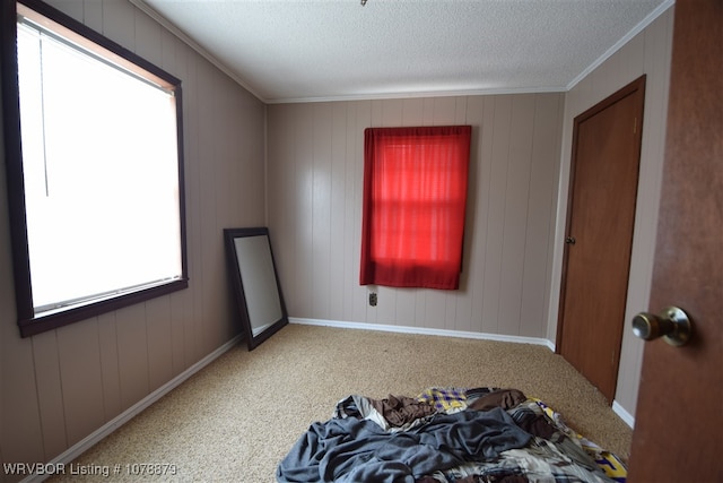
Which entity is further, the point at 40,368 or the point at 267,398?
the point at 267,398

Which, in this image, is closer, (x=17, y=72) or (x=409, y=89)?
(x=17, y=72)

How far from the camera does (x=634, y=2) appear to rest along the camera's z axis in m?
1.53

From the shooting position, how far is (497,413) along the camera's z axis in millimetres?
1568

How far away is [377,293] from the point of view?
2967 millimetres

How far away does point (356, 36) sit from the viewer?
1886mm

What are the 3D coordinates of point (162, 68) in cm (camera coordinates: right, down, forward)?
(-130, -113, 178)

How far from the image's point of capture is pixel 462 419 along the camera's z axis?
1517 mm

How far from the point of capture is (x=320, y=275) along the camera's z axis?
10.0 ft

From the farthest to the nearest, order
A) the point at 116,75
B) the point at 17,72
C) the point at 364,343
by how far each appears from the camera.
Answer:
the point at 364,343 → the point at 116,75 → the point at 17,72

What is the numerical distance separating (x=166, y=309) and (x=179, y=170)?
967mm

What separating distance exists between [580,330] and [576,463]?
1.25 metres

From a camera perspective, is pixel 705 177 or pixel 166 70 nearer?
pixel 705 177

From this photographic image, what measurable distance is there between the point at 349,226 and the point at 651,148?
7.53 ft

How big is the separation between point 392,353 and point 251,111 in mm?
2727

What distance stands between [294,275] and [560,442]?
2559 millimetres

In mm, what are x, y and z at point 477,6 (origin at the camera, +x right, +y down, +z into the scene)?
(677, -1374, 1589)

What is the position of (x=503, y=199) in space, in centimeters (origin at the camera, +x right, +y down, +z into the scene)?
(138, -41, 265)

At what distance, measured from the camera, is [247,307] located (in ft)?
8.24

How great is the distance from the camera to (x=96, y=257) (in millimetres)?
1480

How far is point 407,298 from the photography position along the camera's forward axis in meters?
2.91

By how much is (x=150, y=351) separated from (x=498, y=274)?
2.92 metres

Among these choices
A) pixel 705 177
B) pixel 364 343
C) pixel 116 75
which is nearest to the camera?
pixel 705 177
